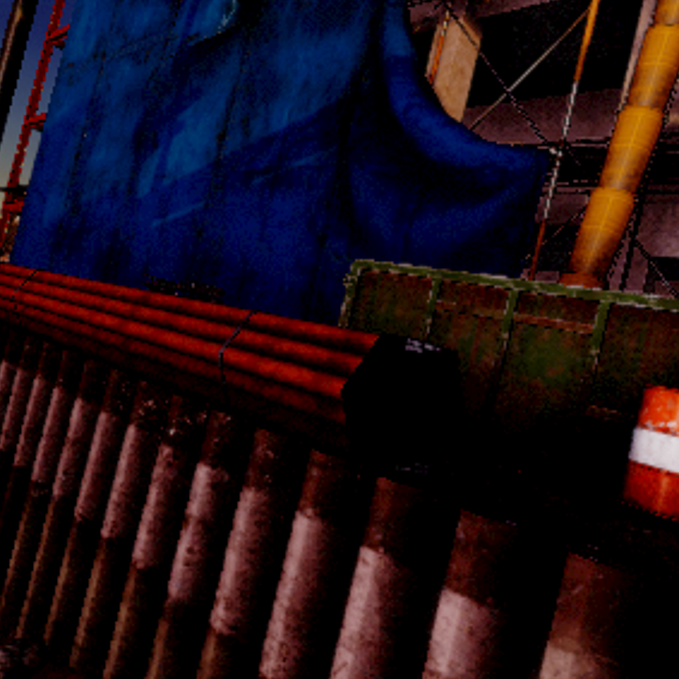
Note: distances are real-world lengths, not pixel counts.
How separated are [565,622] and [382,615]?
0.96 metres

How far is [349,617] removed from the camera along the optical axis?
156 inches

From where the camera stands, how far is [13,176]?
1274 inches

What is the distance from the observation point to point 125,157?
66.1ft

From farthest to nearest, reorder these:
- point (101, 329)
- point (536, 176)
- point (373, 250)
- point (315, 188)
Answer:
point (315, 188), point (373, 250), point (536, 176), point (101, 329)

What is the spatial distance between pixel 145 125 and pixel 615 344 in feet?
51.2

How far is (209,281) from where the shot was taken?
16111mm

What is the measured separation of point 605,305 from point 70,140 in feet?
66.4

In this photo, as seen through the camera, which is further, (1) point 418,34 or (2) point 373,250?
(1) point 418,34

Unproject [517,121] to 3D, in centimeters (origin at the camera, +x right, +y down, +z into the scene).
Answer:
(393, -517, 1897)

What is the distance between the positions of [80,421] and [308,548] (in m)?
3.00

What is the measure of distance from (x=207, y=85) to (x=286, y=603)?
15716mm

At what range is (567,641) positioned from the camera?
3.24m

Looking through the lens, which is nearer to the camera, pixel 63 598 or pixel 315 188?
pixel 63 598

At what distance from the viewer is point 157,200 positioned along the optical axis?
725 inches

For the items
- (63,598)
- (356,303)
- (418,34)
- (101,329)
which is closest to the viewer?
(63,598)

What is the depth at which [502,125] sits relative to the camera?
1923 centimetres

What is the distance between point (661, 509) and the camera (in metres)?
6.17

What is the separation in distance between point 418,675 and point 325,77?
42.1 feet

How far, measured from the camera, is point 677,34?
30.0ft

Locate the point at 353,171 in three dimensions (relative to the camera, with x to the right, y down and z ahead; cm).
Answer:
(14, -294, 1347)

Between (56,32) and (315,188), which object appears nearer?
(315,188)

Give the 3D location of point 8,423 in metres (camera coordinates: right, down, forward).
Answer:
(-3.43, 0.87, 7.47)
